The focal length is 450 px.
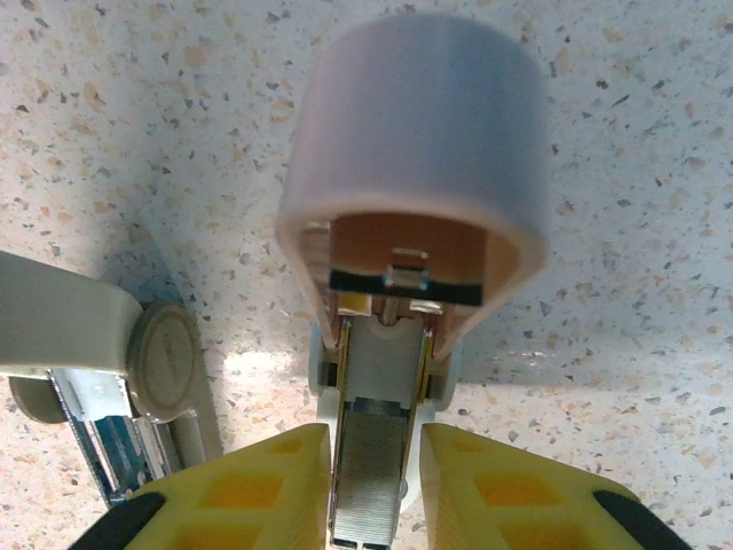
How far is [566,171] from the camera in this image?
0.091 m

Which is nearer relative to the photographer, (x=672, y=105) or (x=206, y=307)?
(x=672, y=105)

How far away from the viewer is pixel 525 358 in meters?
0.105

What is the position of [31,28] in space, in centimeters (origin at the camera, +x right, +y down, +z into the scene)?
(-6.8, -5.1, 9.0)

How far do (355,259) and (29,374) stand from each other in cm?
7.0

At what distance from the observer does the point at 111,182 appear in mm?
99

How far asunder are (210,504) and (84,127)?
0.082 metres

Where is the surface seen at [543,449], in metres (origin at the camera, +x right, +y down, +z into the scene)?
(0.044, 0.043, 0.113)

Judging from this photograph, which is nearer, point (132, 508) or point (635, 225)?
point (132, 508)

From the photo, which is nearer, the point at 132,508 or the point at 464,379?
the point at 132,508

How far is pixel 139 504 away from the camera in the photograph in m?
0.061

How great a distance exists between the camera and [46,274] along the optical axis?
0.218 feet

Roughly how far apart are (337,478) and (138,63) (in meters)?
0.097

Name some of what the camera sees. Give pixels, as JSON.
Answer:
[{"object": "stapler", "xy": [412, 149]}]

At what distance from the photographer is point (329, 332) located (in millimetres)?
88

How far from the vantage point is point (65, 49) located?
91 mm

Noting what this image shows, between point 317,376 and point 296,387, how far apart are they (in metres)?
0.019

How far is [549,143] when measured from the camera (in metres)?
0.089
